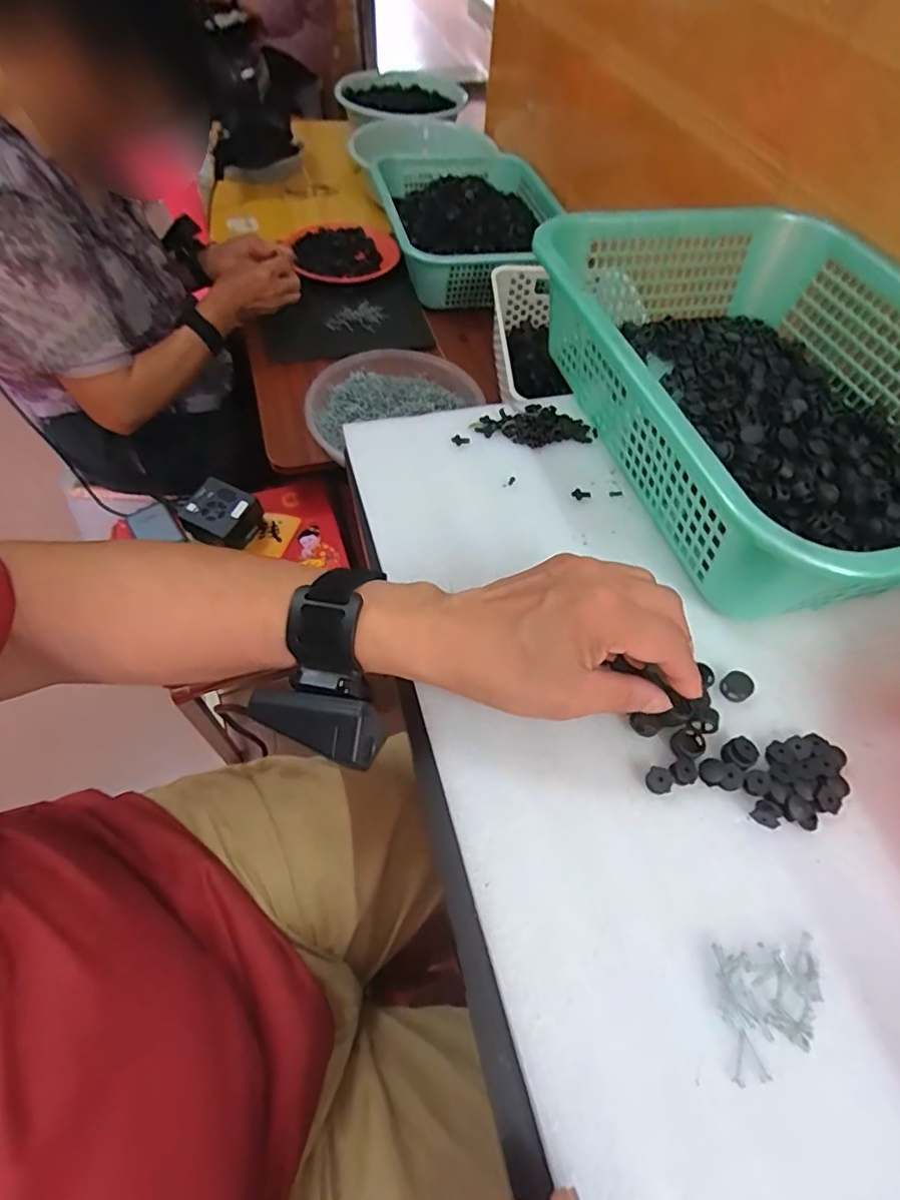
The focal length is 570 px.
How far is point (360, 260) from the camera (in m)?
0.96
